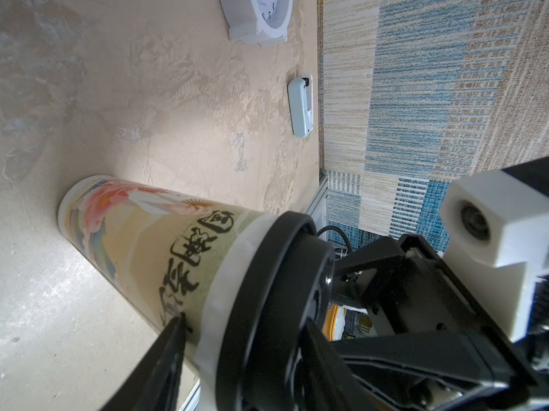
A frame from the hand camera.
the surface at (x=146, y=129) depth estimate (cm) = 19.0
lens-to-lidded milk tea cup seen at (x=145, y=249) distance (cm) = 10.3
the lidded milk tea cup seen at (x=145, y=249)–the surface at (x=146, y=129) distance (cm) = 13.1
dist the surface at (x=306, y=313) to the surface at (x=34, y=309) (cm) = 19.9
